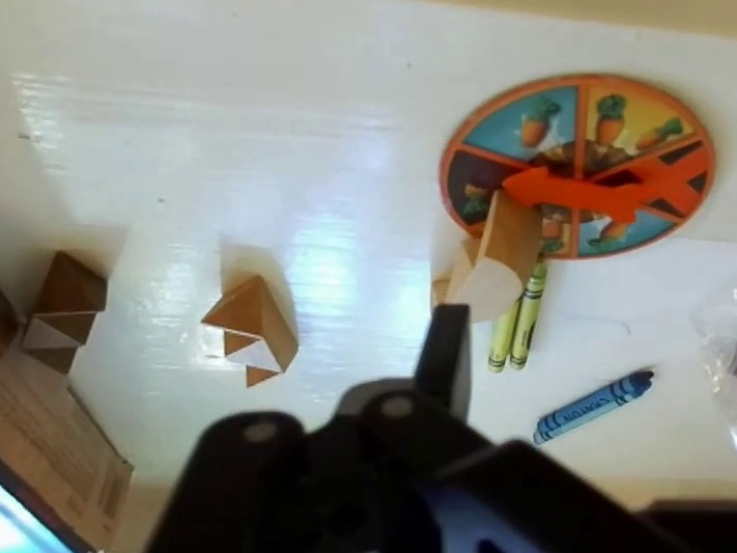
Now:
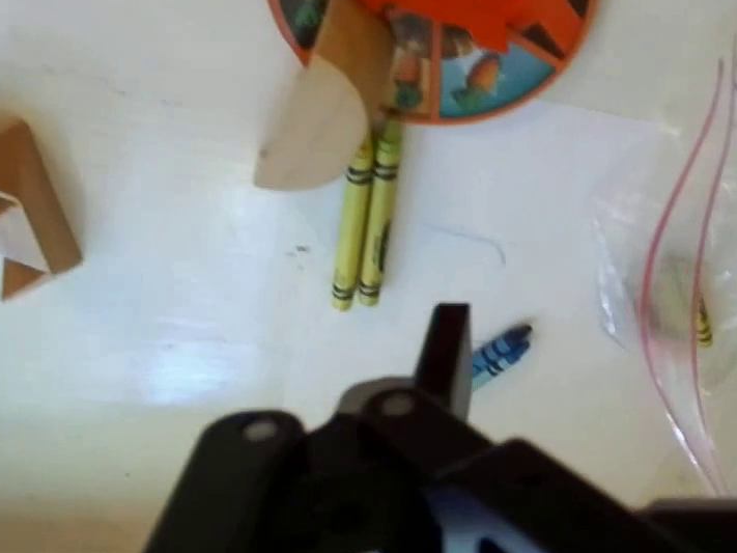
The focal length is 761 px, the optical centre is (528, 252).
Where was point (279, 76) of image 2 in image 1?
[450, 241]
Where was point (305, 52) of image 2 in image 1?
[471, 227]
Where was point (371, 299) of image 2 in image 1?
[519, 365]
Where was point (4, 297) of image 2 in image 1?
[251, 387]
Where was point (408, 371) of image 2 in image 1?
[549, 401]
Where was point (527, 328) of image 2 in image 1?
[649, 373]
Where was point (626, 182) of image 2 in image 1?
out of view
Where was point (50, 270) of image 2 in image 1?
[281, 368]
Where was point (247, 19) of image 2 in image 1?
[425, 210]
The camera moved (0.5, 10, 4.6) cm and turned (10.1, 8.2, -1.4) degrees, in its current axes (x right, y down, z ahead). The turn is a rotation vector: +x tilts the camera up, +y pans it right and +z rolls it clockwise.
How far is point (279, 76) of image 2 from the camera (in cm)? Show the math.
In image 1: (450, 241)
Lens distortion: small
Corrected for the turn = (450, 241) rotated by (-10.1, -8.2, 1.4) degrees = (334, 375)
Shift in y = 375 − 76 = 299 px
Pixels from centre = 375 − 252 = 123 px
Depth = (focal length × move down − pixels from centre × move ahead) ÷ shift = (761 × 10 − 123 × 4.6) ÷ 299 = (7610 − 565.8) ÷ 299 = 7044.2 ÷ 299 = 23.6 cm
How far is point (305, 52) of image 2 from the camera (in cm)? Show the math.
In image 1: (471, 227)
Lens distortion: small
Corrected for the turn = (471, 227) rotated by (-10.1, -8.2, 1.4) degrees = (357, 360)
Shift in y = 360 − 52 = 308 px
Pixels from centre = 360 − 252 = 108 px
Depth = (focal length × move down − pixels from centre × move ahead) ÷ shift = (761 × 10 − 108 × 4.6) ÷ 308 = (7610 − 496.8) ÷ 308 = 7113.2 ÷ 308 = 23.1 cm
